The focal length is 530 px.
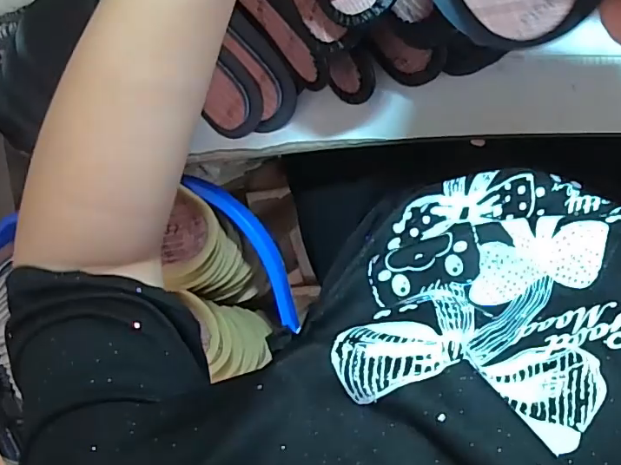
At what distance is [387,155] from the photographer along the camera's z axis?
484 mm

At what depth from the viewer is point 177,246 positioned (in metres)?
0.483

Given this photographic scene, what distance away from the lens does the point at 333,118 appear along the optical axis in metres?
0.435

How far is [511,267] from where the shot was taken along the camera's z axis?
27.1 centimetres

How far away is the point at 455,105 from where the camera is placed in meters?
0.399

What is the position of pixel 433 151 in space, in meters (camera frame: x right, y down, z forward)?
(0.104, -0.071, 0.450)

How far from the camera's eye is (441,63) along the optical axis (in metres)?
0.376

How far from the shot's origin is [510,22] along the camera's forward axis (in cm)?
23.2

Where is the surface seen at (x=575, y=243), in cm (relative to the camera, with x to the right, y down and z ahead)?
(13.1, 0.4, 24.1)

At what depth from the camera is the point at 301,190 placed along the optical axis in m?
0.570

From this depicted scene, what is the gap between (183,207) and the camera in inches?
19.20
